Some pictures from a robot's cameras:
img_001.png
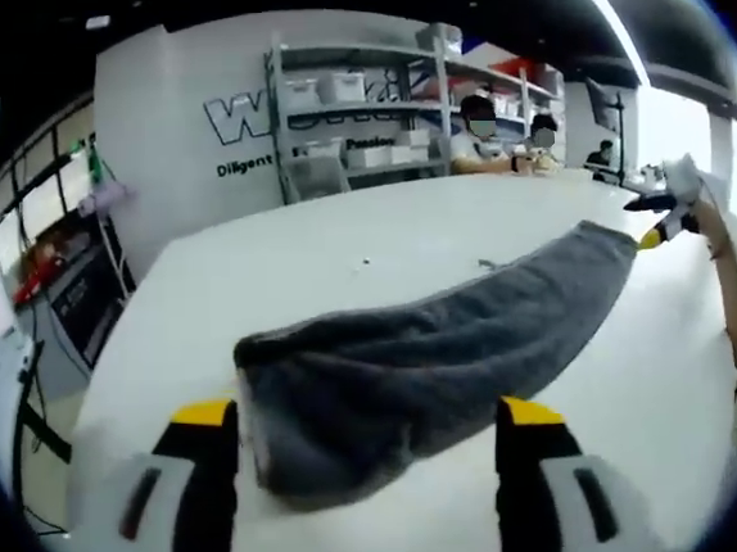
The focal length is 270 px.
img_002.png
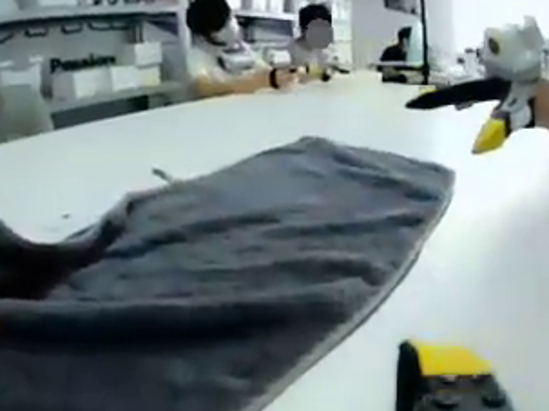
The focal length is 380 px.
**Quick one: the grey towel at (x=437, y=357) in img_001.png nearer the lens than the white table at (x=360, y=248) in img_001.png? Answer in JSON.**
{"estimate": true}

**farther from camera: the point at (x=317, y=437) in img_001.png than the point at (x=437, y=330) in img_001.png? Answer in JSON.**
{"estimate": false}

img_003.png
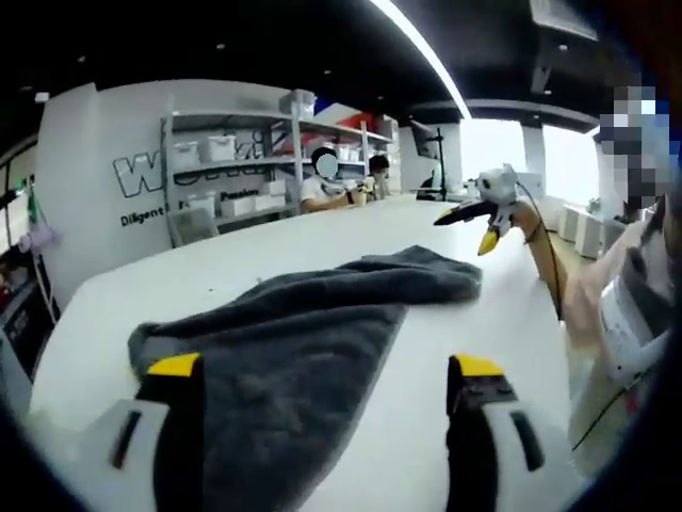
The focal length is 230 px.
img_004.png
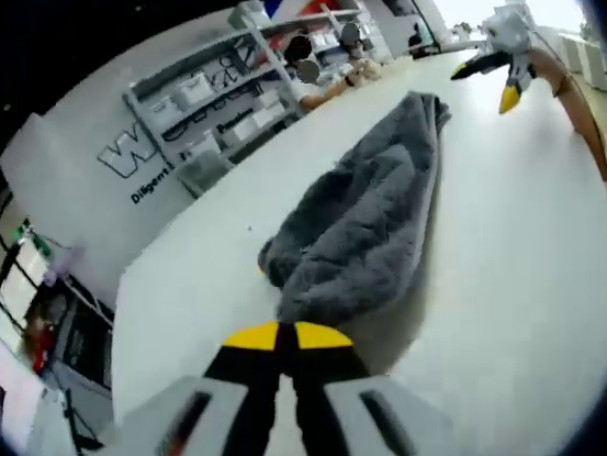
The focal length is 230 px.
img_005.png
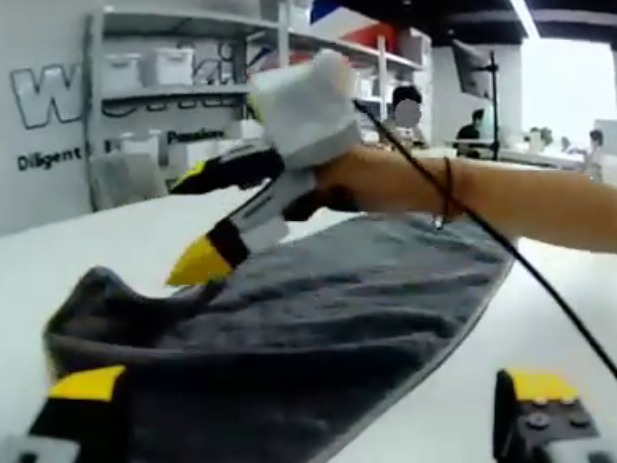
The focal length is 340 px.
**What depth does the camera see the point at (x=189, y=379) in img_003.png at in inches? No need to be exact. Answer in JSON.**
{"estimate_in": 3}

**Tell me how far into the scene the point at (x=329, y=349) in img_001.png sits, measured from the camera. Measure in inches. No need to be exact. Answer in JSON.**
{"estimate_in": 9}

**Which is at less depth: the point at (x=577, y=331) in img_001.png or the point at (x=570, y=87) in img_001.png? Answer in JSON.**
{"estimate": "point at (x=577, y=331) in img_001.png"}

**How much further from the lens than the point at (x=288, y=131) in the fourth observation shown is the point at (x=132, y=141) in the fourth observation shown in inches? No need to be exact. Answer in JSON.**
{"estimate_in": 32}

